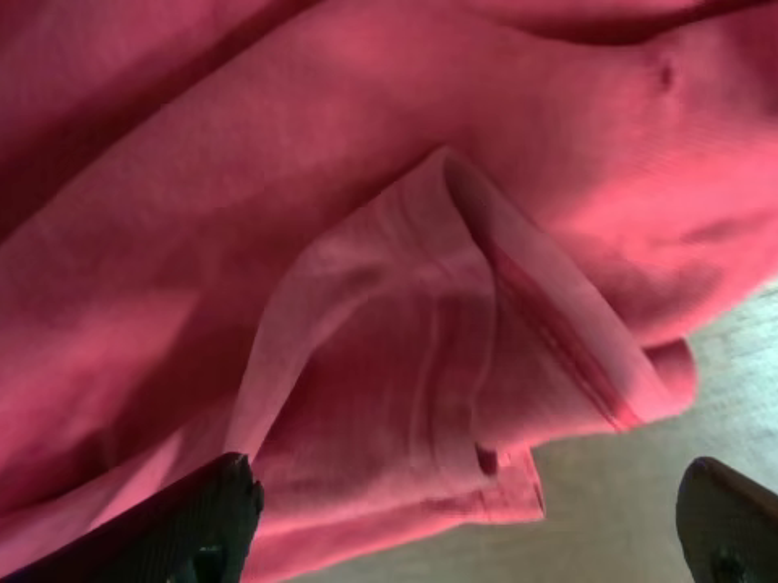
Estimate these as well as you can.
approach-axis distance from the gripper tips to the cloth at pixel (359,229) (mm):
34
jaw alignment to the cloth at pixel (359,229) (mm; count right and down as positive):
-23, -37
